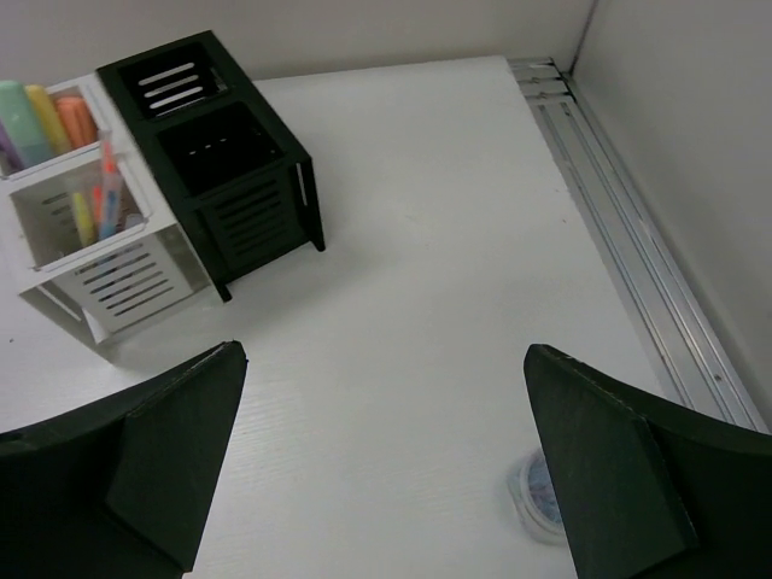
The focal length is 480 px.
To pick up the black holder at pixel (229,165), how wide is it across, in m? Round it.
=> roughly 0.11 m
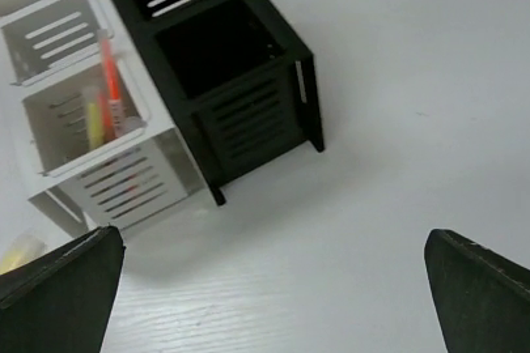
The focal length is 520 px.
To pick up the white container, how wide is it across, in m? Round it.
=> roughly 0.10 m
